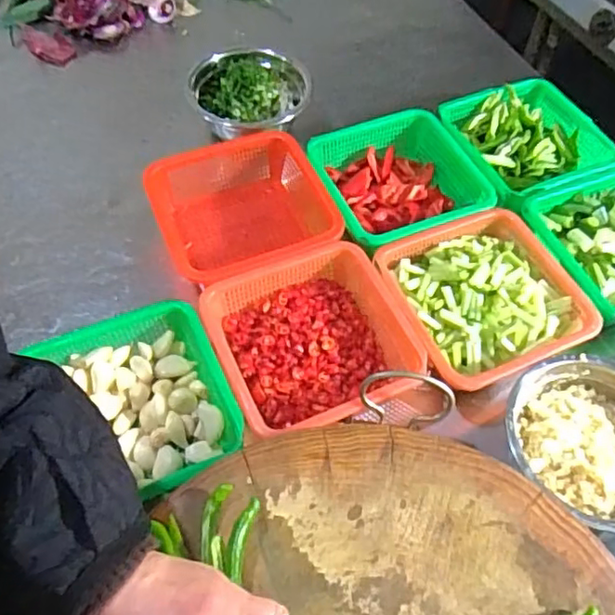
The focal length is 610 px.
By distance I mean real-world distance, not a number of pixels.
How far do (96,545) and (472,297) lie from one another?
400 mm

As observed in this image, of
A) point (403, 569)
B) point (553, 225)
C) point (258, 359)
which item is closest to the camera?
point (403, 569)

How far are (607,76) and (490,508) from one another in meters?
1.520

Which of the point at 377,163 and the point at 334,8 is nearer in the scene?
the point at 377,163

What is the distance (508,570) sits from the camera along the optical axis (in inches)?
17.13

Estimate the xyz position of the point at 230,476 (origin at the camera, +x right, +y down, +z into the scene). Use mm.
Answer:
(-59, 129, 466)

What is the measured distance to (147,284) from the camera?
65.4 cm

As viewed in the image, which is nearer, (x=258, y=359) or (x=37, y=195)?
(x=258, y=359)

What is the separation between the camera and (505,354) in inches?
22.77

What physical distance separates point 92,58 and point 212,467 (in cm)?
66.0

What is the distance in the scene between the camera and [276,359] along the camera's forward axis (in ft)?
1.910

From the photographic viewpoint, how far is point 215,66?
2.507 ft

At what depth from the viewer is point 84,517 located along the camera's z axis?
1.112 feet

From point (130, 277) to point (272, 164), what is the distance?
0.206m

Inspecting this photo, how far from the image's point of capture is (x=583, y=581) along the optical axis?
1.407ft

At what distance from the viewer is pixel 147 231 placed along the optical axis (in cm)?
68.6

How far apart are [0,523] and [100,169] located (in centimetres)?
51.7

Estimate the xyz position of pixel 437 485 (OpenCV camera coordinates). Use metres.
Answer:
(0.099, 0.136, 0.466)

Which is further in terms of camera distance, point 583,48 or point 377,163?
point 583,48

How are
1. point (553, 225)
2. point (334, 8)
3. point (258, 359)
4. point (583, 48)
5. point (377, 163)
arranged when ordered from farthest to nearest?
point (583, 48) → point (334, 8) → point (377, 163) → point (553, 225) → point (258, 359)

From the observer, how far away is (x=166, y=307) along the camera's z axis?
56.9cm

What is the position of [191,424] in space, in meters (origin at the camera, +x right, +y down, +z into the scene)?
(-0.105, 0.106, 0.553)

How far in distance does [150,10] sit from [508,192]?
0.592m
